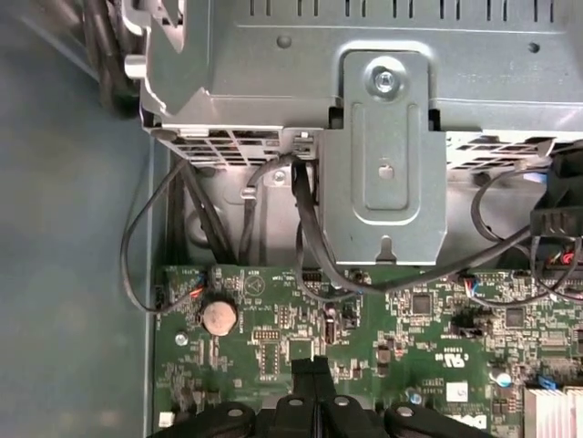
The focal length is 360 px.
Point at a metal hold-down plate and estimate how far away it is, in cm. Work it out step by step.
Location: (383, 182)
Opposite edges: (383, 52), (383, 260)
Size in the image = 260 - 52 = 208 px
Physical size ≈ 8.2 cm
Distance = focal length * physical size / size in the image = 360 * 8.2 / 208 = 14.2 cm
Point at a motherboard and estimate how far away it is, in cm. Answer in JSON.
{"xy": [420, 346], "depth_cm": 22.0}
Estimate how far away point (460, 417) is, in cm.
21.9
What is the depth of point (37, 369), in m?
0.121
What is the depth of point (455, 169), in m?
0.228
